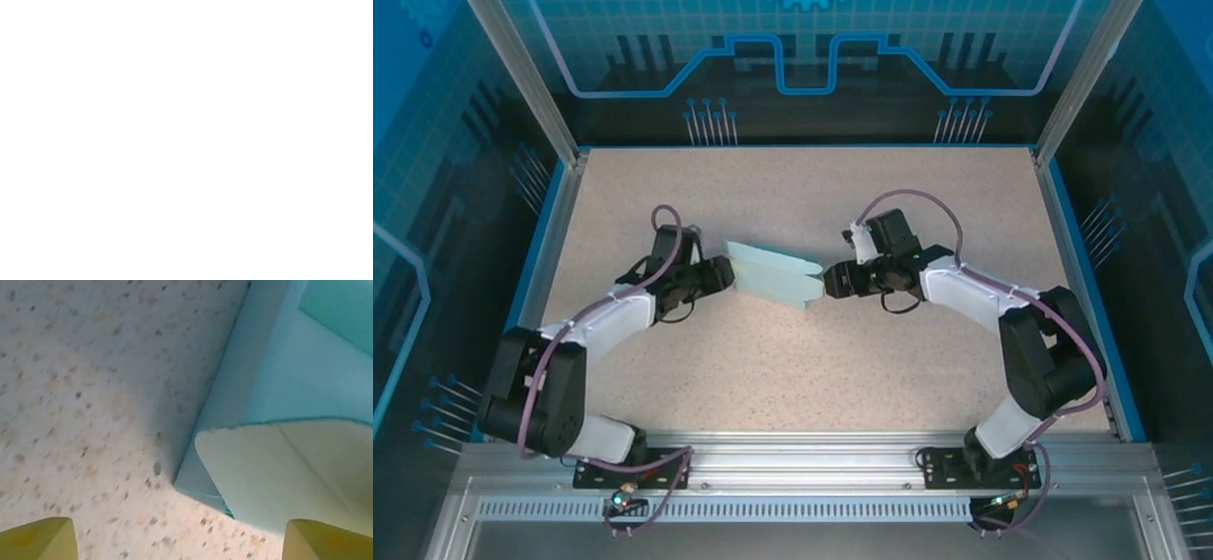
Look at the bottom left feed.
[INFO] sideways alignment to the box near (354, 369): Right: 8.5 centimeters.
[INFO] TCP to the box near (354, 369) along tool axis: 12.8 centimeters.
